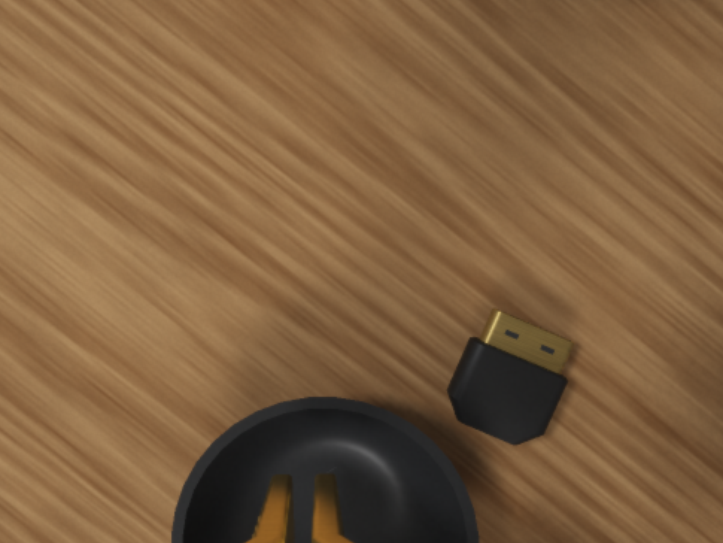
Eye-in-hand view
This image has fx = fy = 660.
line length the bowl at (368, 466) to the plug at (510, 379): 48 mm
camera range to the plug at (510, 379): 181 mm
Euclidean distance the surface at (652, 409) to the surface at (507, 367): 47 mm
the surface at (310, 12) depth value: 186 mm
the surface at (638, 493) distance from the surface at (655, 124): 106 mm
